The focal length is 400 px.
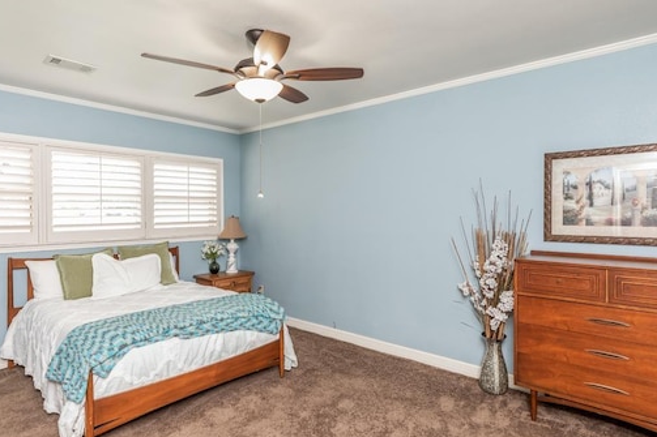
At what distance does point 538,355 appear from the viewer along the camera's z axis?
261 centimetres

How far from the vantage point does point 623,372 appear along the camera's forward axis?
2.30m

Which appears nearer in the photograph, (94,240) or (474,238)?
(474,238)

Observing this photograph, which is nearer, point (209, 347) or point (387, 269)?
point (209, 347)

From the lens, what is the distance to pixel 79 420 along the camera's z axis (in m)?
2.42

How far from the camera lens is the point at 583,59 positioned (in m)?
2.85

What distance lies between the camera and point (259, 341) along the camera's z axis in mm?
3344

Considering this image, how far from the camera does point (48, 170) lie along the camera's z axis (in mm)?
4013

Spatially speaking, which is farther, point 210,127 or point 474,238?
point 210,127

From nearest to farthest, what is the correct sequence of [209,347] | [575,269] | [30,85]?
[575,269] → [209,347] → [30,85]

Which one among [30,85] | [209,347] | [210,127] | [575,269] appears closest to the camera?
[575,269]

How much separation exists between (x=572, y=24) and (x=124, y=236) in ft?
14.9

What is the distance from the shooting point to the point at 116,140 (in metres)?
4.48

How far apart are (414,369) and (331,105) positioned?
109 inches

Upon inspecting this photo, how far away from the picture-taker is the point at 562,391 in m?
2.51

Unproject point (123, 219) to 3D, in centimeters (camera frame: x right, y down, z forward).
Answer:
(-227, 2, 454)

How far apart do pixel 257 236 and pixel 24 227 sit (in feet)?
8.04

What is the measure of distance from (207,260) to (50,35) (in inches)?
123

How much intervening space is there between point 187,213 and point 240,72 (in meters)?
3.06

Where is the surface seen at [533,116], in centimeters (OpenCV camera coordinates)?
(160, -79, 309)

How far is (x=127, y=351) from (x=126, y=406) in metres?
0.35

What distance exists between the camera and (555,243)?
2.95 metres

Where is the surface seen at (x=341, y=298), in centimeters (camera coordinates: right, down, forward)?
(15, 89, 444)
